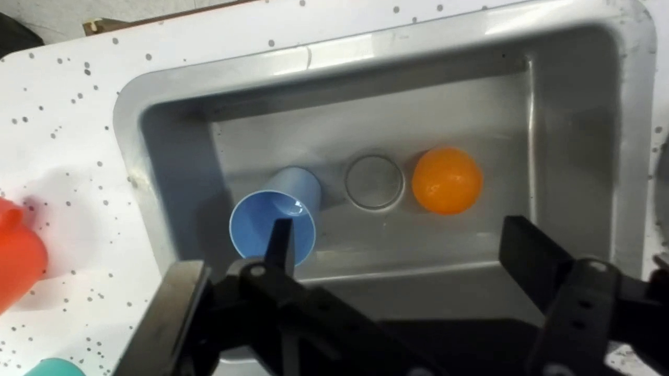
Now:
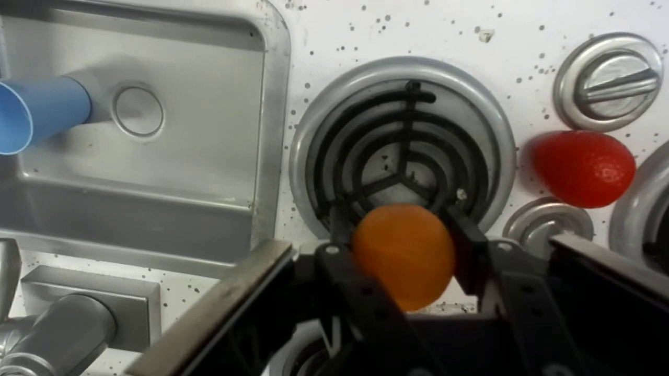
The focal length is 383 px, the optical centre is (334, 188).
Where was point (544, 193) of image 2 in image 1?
out of view
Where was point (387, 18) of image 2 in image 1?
out of view
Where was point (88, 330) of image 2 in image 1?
out of view
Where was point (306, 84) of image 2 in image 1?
out of view
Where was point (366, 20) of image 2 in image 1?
out of view
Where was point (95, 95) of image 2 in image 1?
[324, 178]
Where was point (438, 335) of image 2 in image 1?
on the gripper
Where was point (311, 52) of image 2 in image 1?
out of view
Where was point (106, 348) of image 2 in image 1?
out of view
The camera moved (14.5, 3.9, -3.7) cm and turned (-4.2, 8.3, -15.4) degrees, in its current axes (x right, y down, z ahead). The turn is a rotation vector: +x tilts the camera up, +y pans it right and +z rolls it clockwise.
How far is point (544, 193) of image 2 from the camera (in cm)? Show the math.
In image 1: out of view, so can't triangulate
Estimated depth ≈ 22.7 cm
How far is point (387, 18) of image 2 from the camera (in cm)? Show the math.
In image 1: out of view, so can't triangulate
Estimated depth ≈ 20.1 cm
